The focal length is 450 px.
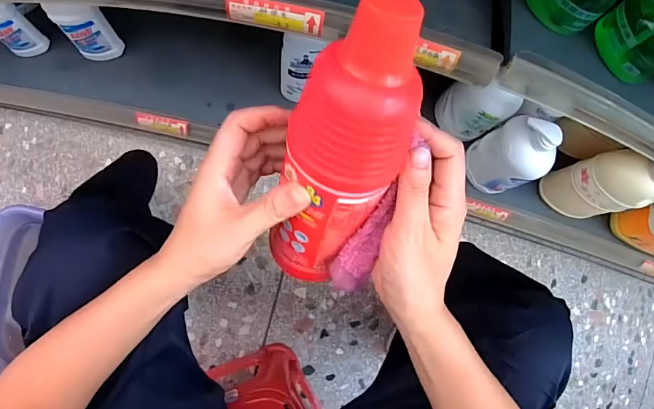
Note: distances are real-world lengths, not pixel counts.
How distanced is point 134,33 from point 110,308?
60.6 cm

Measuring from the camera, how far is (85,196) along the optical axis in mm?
384

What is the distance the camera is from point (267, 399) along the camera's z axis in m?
0.62

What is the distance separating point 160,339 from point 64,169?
24.24 inches

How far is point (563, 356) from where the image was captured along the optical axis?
1.255ft

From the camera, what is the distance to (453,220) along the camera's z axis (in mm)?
282

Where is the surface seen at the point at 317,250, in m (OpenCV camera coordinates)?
(-0.007, 0.034, 0.329)

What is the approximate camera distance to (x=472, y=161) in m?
0.74

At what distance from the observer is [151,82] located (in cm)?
71.5

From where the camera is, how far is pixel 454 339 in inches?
12.07

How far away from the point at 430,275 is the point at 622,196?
0.53 m

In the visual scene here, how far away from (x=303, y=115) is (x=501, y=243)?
768 millimetres

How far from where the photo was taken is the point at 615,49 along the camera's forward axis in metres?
0.39

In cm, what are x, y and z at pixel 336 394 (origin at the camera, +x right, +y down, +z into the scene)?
(2.6, 36.5, 81.5)

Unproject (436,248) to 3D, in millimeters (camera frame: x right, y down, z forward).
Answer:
(70, 27, 280)

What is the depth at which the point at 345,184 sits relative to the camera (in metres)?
0.26

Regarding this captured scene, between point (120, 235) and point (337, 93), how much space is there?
233 millimetres
